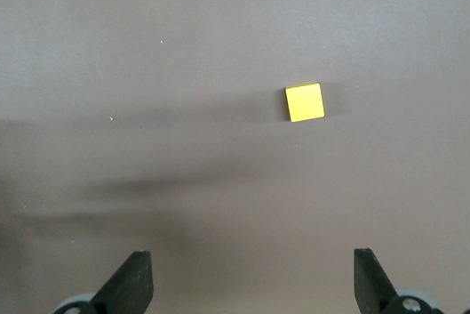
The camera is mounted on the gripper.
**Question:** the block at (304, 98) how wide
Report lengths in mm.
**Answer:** about 52 mm

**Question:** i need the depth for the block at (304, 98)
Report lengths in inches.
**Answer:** about 20.3 in

